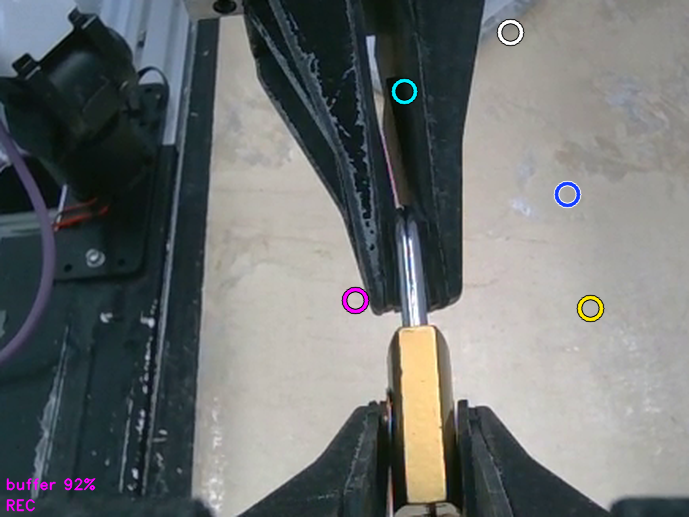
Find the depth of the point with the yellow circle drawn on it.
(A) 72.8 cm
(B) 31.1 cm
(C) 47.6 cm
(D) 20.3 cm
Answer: C
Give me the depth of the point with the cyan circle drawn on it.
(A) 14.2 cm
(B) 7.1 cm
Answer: A
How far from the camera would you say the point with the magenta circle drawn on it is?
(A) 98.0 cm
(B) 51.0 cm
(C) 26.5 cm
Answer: B
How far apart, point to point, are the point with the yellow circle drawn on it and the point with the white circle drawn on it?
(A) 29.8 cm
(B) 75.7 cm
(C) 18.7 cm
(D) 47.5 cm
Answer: A
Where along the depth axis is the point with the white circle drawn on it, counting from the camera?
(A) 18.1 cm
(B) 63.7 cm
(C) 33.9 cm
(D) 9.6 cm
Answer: B
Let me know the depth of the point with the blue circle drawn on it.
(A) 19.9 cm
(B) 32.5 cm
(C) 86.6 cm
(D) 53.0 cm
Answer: D
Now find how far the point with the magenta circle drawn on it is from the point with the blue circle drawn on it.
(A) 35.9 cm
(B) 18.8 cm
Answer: B
